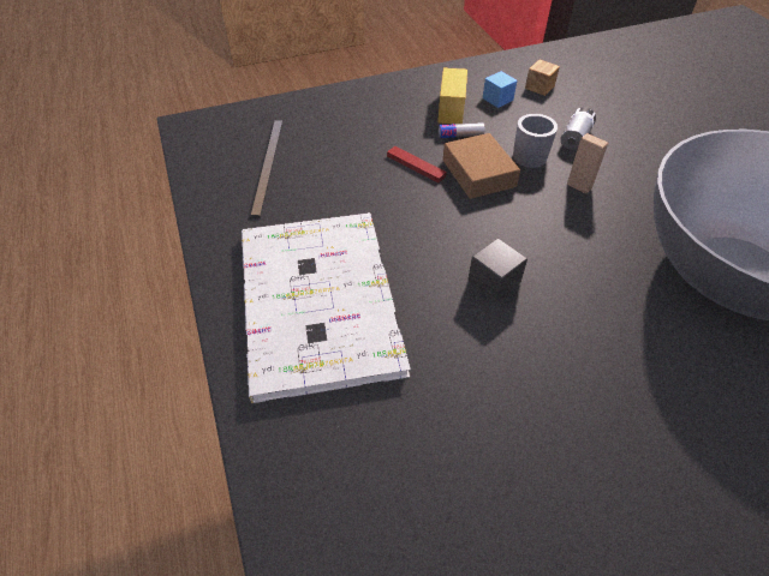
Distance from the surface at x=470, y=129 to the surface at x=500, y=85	8 centimeters
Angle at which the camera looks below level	50°
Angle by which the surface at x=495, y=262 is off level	0°
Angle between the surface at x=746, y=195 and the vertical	39°
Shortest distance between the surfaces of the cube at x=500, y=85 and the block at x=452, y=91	2 centimeters
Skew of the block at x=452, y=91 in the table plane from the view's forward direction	7°
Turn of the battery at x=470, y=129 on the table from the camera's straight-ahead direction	85°
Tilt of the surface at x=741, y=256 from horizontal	0°
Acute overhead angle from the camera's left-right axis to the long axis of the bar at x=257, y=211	89°
